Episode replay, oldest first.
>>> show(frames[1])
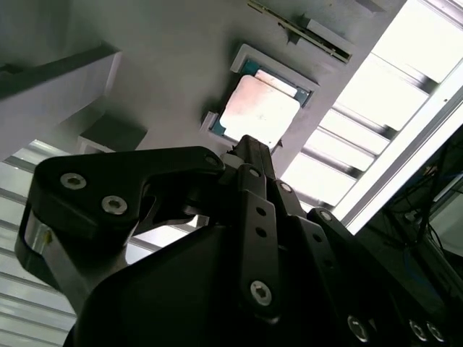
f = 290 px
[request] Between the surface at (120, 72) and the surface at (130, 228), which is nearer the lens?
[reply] surface at (130, 228)
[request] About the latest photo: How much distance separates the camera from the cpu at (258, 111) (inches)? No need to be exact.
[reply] 7
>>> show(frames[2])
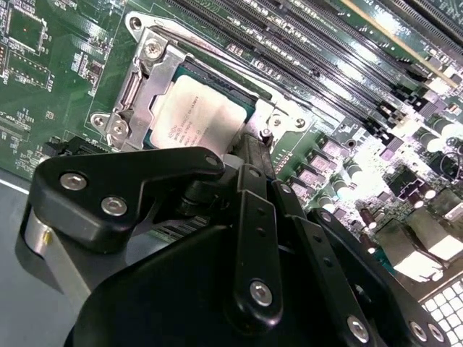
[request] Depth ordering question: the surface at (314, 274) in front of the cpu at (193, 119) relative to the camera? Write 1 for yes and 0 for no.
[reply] 1
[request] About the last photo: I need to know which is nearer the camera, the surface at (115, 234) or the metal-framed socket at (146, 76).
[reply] surface at (115, 234)
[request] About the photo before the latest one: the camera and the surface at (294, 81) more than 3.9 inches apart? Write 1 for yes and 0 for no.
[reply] 1
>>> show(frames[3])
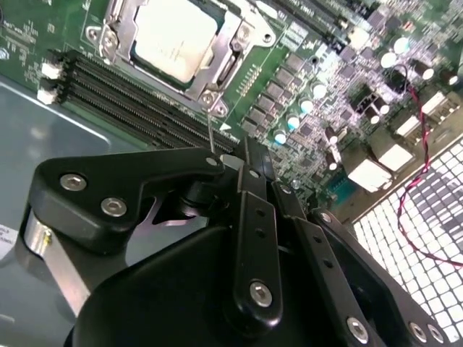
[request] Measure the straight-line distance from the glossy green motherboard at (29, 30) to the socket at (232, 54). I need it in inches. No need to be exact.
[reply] 5
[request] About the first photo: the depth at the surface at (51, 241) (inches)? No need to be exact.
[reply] 3
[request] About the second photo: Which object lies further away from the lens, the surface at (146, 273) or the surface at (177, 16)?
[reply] surface at (177, 16)
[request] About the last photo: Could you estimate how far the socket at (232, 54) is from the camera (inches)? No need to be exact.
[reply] 7
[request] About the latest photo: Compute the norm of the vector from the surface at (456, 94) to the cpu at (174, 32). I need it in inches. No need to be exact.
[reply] 7
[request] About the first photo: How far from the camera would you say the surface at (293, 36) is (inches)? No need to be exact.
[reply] 7
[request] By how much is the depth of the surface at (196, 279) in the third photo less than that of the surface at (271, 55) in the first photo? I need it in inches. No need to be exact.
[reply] 4
